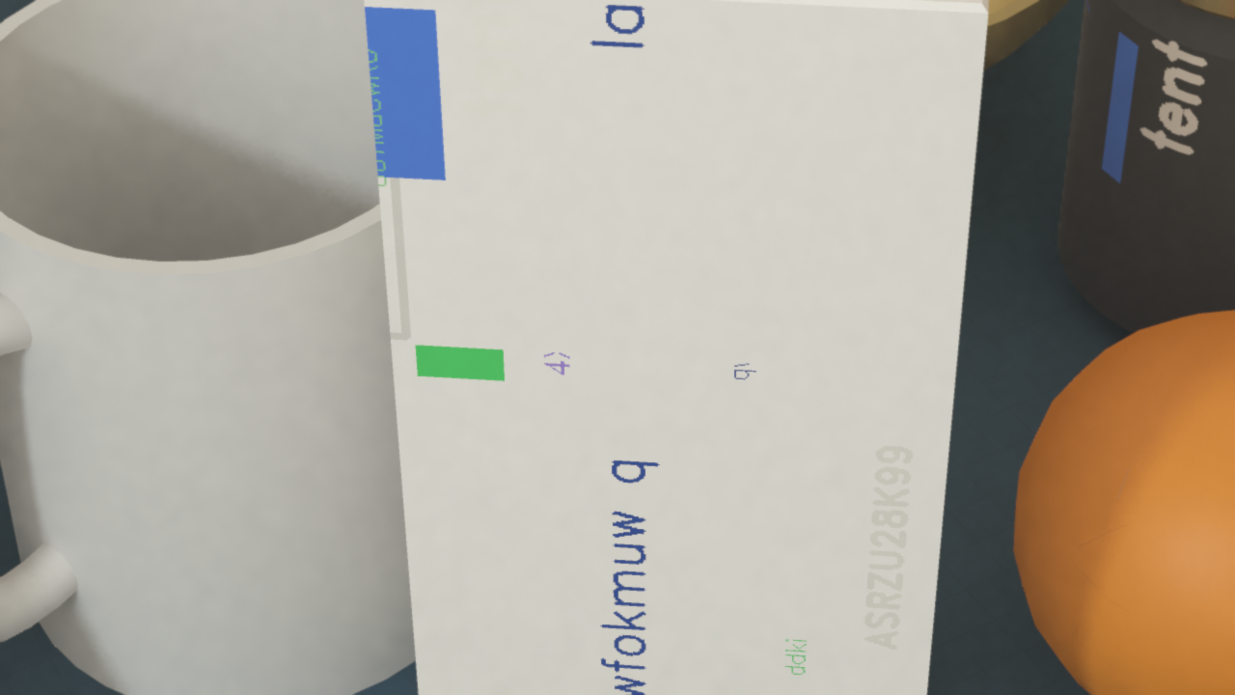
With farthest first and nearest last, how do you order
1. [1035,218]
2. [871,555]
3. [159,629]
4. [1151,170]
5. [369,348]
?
1. [1035,218]
2. [1151,170]
3. [159,629]
4. [369,348]
5. [871,555]

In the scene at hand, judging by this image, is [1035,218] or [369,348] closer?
[369,348]

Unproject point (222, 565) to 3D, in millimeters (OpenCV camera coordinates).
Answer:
(-65, 36, 492)

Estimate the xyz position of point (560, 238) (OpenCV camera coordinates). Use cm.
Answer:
(-0.7, -1.4, 38.5)

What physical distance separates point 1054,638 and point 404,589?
0.362ft

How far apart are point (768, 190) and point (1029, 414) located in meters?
0.207

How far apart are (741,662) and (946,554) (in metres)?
0.118

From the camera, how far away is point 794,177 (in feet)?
1.228

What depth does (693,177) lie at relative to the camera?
0.376 m

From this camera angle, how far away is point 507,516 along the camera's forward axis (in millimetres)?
419

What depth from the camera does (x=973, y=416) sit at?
572mm

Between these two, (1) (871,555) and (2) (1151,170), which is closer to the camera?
(1) (871,555)

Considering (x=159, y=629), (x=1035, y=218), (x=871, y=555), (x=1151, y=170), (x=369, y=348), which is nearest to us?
(x=871, y=555)

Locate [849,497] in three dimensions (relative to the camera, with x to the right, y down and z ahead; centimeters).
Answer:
(3.2, 2.1, 41.1)

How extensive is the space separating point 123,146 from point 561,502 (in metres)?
0.150

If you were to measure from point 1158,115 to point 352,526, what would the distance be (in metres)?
0.167

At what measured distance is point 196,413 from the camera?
470mm

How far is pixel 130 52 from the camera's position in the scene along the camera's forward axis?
0.519 meters

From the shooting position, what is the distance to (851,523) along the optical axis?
1.358ft

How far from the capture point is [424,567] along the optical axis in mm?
428

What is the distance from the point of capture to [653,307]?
391mm

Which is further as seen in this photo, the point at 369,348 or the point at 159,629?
the point at 159,629
